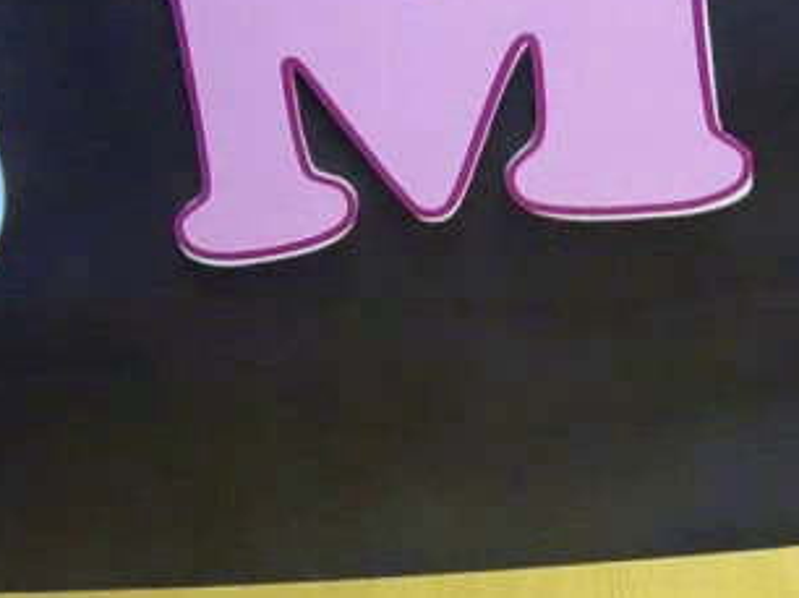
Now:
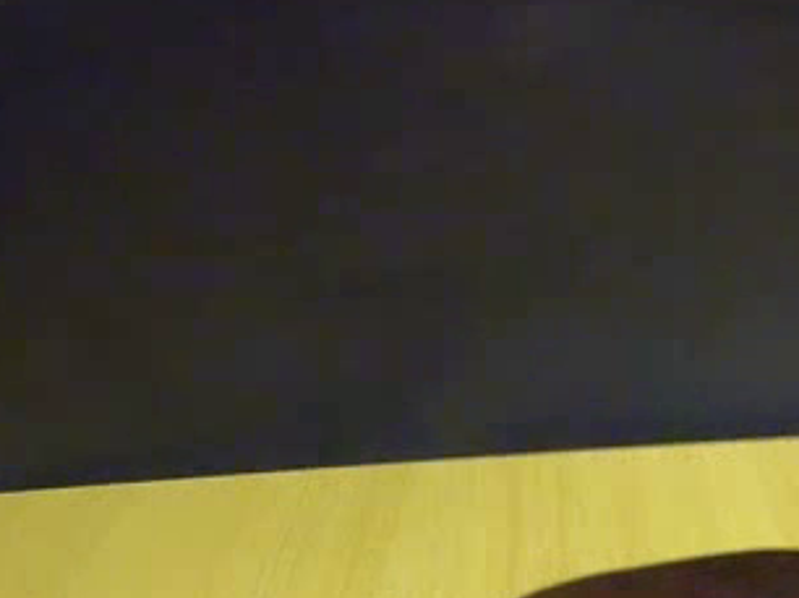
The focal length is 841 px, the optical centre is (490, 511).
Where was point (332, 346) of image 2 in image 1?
[325, 507]
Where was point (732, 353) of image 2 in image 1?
[562, 510]
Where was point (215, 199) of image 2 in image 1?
[261, 426]
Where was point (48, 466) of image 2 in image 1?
[140, 574]
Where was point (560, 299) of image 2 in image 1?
[454, 481]
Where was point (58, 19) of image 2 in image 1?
[180, 328]
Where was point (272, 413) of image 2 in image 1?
[288, 546]
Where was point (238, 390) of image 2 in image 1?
[268, 532]
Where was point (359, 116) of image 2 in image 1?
[338, 387]
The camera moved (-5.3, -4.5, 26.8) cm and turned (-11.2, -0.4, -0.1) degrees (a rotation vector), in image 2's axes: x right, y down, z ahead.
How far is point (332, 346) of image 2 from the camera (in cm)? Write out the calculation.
In image 1: (325, 507)
Lens distortion: too large to triangulate
Depth by eye ≈ 37.1 cm
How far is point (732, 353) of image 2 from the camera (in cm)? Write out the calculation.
In image 1: (562, 510)
Lens distortion: too large to triangulate
Depth by eye ≈ 38.4 cm
